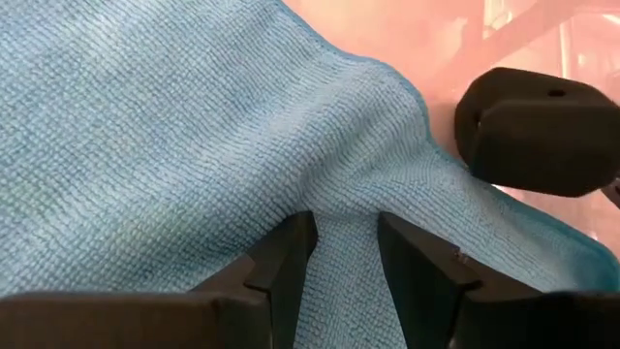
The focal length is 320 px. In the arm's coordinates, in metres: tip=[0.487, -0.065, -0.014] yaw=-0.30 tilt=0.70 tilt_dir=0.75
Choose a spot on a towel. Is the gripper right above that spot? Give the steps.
Towel: pixel (344, 195)
Where the gripper would land: (341, 231)
Offset right in the picture ~ -0.001 m
Offset up in the picture ~ 0.012 m
Picture right, in the arm's axes = (cos(yaw), sin(yaw)) = (cos(-0.30), sin(-0.30)) = (0.955, -0.296)
Picture up, in the arm's axes = (-sin(yaw), cos(yaw)) = (0.296, 0.955)
Move = offset right * picture right + offset up * picture up = -0.001 * (0.955, -0.296) + 0.012 * (0.296, 0.955) = (0.003, 0.012) m
Target = tip + move = (0.487, -0.065) + (0.003, 0.012) = (0.490, -0.053) m
Length of the move = sqrt(0.003**2 + 0.012**2) = 0.012 m
Lined up (within 0.02 m)? 0.012 < 0.02, so yes
